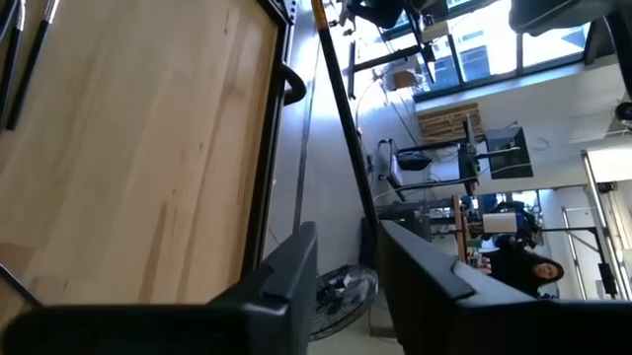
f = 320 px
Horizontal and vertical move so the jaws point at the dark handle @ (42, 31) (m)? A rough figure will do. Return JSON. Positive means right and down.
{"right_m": -0.25, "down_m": -0.08}
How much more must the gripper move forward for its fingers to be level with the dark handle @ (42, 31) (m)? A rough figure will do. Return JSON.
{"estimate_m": 0.21}
